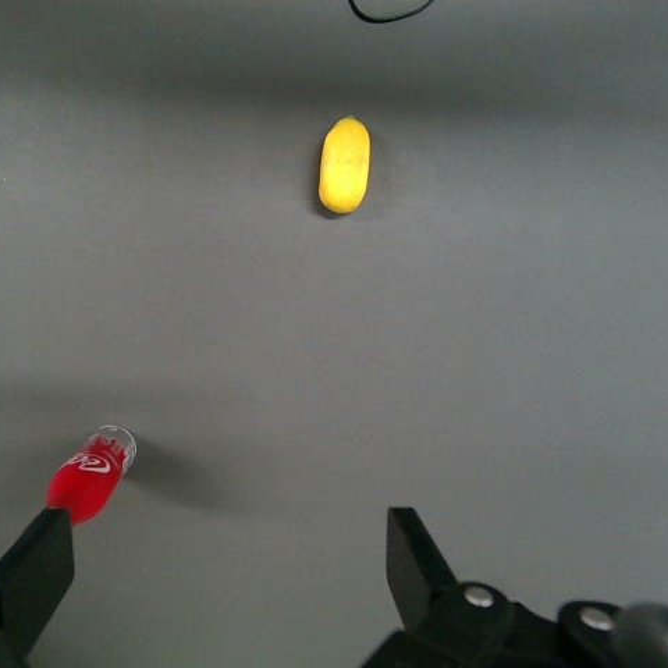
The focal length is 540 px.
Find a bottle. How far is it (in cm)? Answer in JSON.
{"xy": [81, 487], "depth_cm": 45.5}
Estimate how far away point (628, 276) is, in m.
0.56
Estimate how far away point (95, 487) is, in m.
0.46
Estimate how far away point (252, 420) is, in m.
0.58
